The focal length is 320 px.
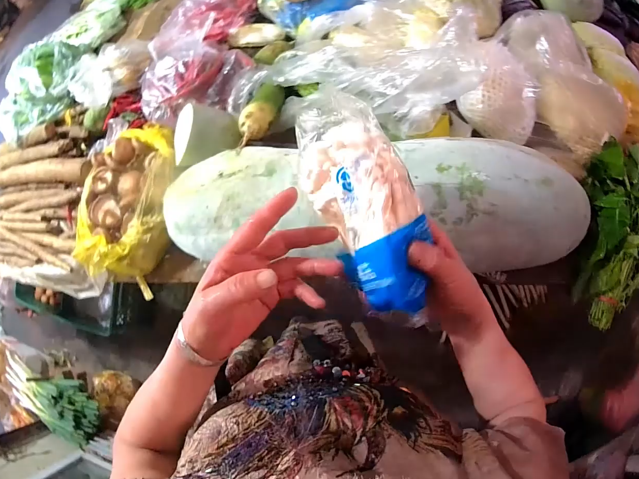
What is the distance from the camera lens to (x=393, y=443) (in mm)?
204

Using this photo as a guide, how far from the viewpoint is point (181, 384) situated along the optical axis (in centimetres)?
26.5

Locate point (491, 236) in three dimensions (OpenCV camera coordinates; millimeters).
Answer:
(223, -2, 371)

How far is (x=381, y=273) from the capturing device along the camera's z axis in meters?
0.251

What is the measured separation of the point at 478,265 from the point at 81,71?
3.252 ft

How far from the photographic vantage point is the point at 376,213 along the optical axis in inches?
9.73

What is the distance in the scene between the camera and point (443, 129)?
0.477 m

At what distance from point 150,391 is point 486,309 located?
35.2cm

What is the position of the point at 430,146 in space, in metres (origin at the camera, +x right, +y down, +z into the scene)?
(0.150, -0.122, 0.394)

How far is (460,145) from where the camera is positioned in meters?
0.386

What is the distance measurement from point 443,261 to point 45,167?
83.1cm

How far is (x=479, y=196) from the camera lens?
0.363 m

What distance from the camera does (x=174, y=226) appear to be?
1.557 feet

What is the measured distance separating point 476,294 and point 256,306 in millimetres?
212

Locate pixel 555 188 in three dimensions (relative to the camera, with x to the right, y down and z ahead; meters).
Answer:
(0.339, -0.068, 0.358)

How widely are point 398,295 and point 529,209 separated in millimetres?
258

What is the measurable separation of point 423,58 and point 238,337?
0.379 metres

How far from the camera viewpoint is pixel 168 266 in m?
0.603
